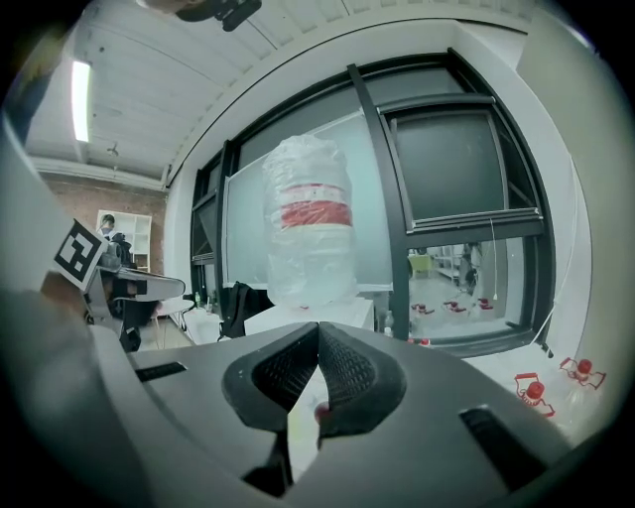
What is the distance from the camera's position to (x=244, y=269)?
1.344m

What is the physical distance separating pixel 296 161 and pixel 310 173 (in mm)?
47

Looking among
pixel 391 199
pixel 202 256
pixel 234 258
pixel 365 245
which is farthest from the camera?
pixel 202 256

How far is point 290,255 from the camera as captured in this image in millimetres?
326

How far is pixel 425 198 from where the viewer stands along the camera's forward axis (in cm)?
68.1

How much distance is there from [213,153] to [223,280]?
6.057 feet

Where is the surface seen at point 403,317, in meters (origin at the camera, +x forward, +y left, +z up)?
(0.668, -0.426, -0.349)

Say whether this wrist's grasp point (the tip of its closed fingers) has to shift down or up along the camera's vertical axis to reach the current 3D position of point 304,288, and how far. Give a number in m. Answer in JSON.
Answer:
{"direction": "down", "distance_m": 0.030}

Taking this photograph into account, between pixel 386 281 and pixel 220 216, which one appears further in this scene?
pixel 220 216

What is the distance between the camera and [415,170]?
0.703 m

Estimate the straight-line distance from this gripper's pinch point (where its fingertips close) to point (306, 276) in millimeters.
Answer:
210

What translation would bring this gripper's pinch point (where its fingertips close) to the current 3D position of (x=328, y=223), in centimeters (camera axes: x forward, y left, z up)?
(22.9, -2.8, 11.1)

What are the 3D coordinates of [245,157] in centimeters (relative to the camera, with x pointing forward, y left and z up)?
(152.5, 88.4, 110.4)

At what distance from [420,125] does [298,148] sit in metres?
0.942

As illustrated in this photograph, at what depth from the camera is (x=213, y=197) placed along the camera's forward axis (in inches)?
64.09

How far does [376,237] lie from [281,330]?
31.55 inches

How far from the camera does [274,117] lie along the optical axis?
49.96 inches

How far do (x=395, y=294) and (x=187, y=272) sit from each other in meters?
2.621

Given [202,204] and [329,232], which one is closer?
[329,232]

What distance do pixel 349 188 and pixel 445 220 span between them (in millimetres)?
569

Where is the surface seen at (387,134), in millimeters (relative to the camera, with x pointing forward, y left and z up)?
(709, -398, 675)

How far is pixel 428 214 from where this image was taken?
0.675 metres

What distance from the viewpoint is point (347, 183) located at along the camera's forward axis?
1.265 feet

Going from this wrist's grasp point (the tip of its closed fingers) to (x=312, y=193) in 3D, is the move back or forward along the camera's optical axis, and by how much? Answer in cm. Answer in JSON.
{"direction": "forward", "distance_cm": 22.7}

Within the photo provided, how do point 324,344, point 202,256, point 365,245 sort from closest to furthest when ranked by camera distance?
1. point 324,344
2. point 365,245
3. point 202,256

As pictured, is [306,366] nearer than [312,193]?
Yes

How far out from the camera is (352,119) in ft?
2.864
